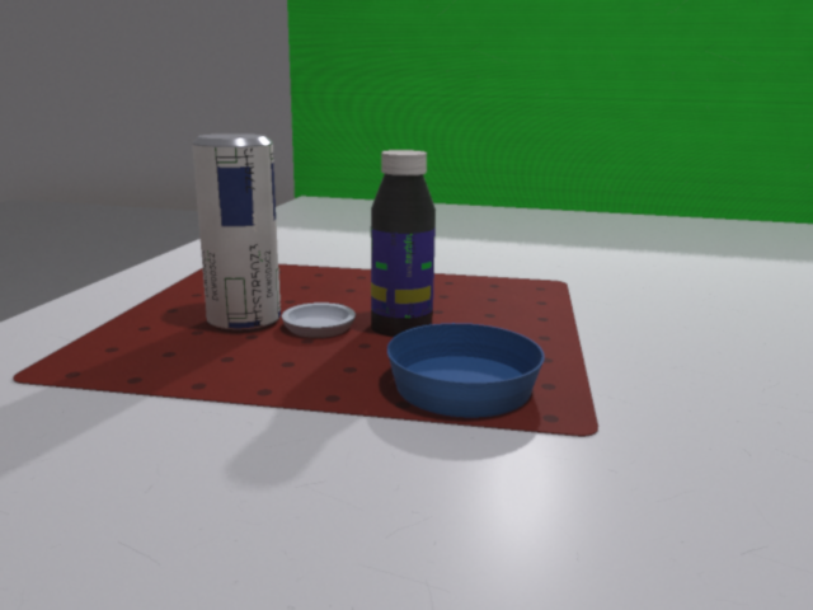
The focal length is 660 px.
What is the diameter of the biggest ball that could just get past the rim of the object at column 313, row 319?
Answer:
~0.044 m
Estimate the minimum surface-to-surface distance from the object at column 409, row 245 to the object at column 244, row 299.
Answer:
~0.067 m
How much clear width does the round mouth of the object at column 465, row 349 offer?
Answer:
~0.089 m
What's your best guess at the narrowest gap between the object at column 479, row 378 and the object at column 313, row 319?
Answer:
~0.067 m
